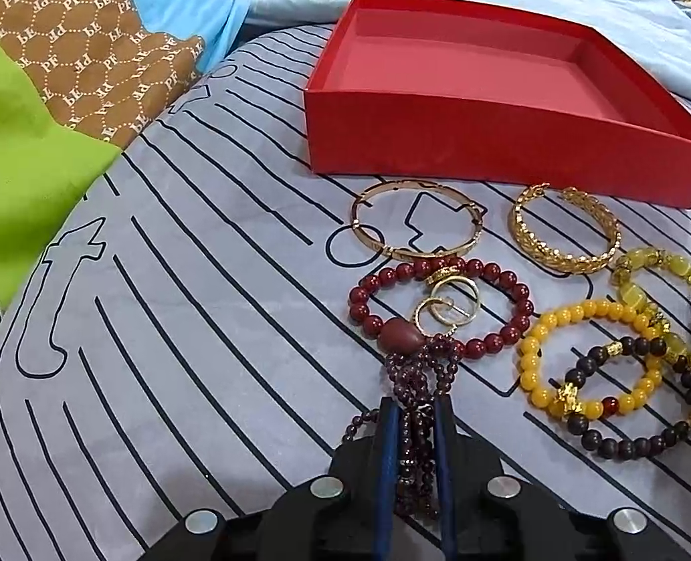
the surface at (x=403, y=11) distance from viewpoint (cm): 33.3
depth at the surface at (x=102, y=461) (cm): 12.5
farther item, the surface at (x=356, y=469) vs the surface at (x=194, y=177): surface at (x=194, y=177)
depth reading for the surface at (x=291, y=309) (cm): 16.4
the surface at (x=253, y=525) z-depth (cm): 7.2
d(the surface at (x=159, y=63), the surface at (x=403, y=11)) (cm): 22.8
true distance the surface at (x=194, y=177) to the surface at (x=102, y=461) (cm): 15.6
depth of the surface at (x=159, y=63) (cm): 30.0
